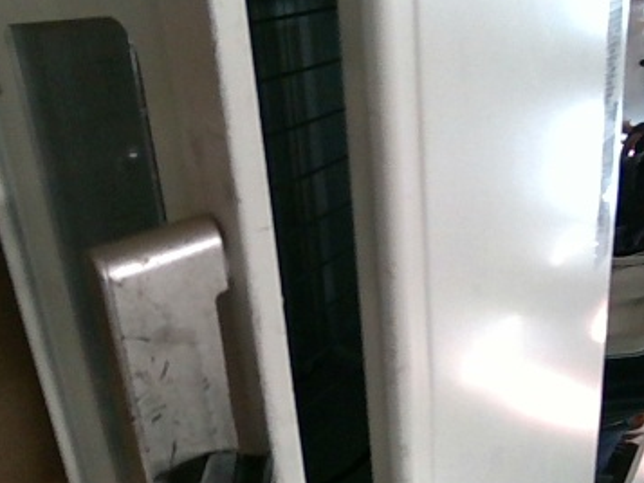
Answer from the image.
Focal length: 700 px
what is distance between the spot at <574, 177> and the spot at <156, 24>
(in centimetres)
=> 17.2 centimetres
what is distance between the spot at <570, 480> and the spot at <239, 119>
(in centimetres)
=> 27.7 centimetres
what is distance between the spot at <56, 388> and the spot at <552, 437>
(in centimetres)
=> 21.1 centimetres
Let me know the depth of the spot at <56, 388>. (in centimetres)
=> 28.9 centimetres
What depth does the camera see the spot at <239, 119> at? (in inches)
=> 5.7 inches
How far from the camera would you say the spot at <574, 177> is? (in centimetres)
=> 26.5 centimetres
